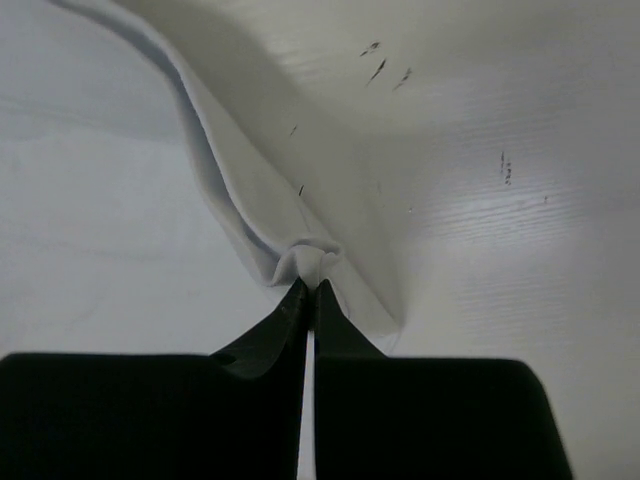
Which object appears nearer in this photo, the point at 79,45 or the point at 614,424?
the point at 79,45

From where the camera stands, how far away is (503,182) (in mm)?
224

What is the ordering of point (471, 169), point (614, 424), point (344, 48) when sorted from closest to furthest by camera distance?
point (344, 48), point (471, 169), point (614, 424)

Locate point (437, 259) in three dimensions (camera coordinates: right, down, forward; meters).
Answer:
(0.069, 0.014, 0.251)

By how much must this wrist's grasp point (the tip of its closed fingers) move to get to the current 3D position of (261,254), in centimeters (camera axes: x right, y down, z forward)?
(-3.5, -0.9, 8.8)

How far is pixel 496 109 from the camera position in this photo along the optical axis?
20.5 centimetres

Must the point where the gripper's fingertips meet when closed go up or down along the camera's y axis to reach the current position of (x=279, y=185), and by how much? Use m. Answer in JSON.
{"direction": "up", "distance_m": 0.049}

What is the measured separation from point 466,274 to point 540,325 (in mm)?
69

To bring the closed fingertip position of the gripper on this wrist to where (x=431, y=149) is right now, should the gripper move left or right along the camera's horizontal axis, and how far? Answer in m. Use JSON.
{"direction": "right", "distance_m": 0.063}

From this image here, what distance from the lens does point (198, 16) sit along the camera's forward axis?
7.76 inches

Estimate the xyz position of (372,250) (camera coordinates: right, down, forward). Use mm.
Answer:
(28, 9, 252)

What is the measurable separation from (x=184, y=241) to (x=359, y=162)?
12.7cm

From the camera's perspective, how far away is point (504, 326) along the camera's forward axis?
0.27 m

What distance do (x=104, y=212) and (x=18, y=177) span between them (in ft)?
0.19

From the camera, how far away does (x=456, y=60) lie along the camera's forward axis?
19.7cm

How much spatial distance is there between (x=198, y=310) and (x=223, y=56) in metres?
0.17

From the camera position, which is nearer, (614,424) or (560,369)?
(560,369)

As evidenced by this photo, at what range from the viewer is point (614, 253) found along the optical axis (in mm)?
238

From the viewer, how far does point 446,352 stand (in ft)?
0.94

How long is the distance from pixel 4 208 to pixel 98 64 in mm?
131

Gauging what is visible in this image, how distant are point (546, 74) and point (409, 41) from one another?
7.1 cm

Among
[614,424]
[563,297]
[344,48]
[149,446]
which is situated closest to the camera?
[149,446]

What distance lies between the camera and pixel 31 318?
0.31 metres

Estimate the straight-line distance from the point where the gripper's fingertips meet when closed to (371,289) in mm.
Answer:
123

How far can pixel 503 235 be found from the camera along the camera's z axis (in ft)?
0.78

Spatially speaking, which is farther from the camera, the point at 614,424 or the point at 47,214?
the point at 614,424

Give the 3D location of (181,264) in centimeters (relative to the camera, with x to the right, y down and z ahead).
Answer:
(-10.2, 1.9, 27.0)
